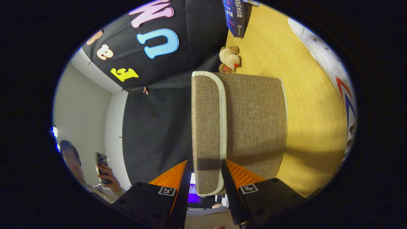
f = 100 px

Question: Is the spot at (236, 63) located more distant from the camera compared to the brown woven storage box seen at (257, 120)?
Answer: yes

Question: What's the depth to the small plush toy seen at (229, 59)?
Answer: 38.0cm

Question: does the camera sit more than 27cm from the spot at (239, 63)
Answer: yes

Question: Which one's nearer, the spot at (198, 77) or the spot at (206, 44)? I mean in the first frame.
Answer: the spot at (198, 77)

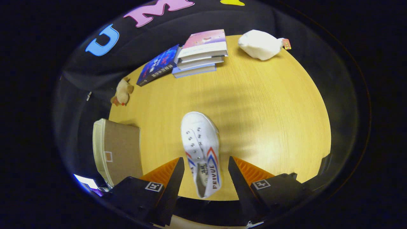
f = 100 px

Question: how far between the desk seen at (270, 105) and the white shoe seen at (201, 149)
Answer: 21.8cm

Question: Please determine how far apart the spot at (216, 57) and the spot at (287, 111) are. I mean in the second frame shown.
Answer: 28.1cm

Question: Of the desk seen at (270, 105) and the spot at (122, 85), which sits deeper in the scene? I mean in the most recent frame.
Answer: the spot at (122, 85)

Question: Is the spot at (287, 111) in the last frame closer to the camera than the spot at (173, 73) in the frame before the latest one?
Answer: yes

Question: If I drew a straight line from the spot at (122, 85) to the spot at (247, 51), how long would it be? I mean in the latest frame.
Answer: 69.2cm

